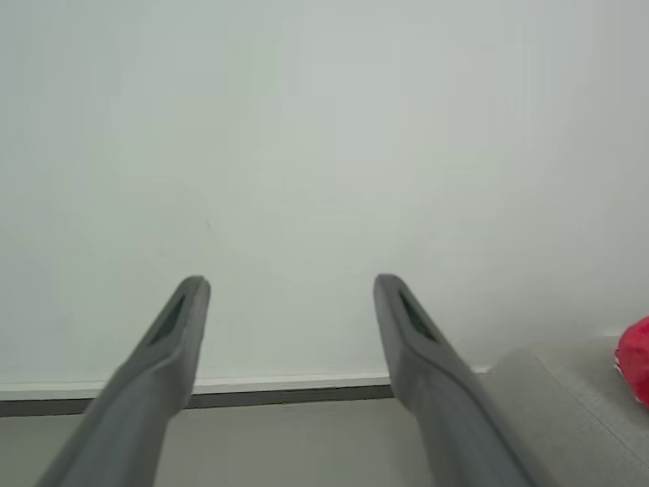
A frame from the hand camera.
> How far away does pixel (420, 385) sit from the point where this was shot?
7.9 cm
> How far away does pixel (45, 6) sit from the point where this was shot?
42.2 cm
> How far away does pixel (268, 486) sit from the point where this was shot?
65.1 cm
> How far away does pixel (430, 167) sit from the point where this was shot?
68.0 cm
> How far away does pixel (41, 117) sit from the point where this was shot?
46.4 cm
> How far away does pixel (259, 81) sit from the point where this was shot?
53.5 cm
